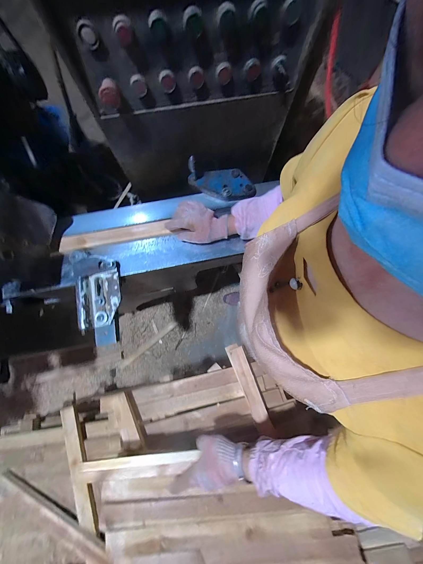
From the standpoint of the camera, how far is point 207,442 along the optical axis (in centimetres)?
44.9

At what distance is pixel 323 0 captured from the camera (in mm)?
336

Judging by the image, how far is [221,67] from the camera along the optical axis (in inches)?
15.66

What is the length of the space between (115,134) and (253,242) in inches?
16.52

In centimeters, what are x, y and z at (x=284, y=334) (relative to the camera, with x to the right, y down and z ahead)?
(9.2, 6.5, 26.2)

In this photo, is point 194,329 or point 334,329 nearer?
point 334,329

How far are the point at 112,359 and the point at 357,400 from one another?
132.3 cm

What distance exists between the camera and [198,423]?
599 millimetres

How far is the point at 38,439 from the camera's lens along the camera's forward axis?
66.8cm

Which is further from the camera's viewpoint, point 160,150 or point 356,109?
point 160,150

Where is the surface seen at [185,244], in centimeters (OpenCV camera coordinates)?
(-7.8, -11.1, 61.9)

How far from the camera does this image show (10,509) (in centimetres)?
60.5

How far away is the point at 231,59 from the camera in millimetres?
391

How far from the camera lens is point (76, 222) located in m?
0.604

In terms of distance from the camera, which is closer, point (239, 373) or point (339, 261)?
point (339, 261)

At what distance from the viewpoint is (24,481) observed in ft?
2.025

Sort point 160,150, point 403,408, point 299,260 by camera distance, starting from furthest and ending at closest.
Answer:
point 160,150 → point 299,260 → point 403,408

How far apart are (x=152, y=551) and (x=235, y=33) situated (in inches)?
39.86

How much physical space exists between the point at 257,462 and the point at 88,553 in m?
0.593

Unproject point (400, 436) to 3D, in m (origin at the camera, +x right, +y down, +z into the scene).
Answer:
(0.154, 0.126, 0.172)

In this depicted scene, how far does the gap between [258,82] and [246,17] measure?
101 millimetres

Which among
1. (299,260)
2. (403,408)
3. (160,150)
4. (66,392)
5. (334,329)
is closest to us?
(403,408)

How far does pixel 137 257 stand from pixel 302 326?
0.505 m
